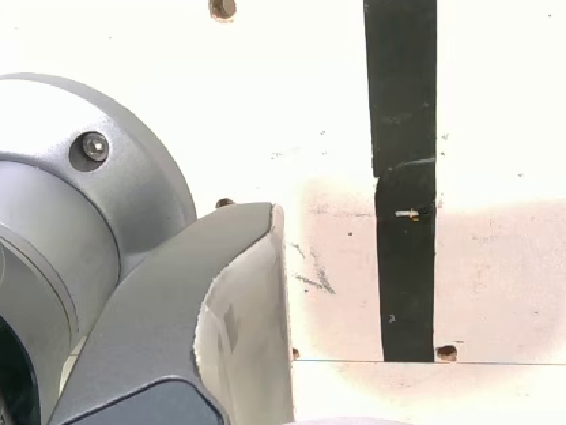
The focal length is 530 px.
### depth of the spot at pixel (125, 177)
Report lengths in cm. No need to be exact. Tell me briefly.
Maybe 17cm.

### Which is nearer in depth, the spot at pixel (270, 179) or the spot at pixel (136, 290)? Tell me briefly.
The spot at pixel (136, 290).

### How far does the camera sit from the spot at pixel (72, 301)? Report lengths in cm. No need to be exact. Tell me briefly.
15cm from the camera.

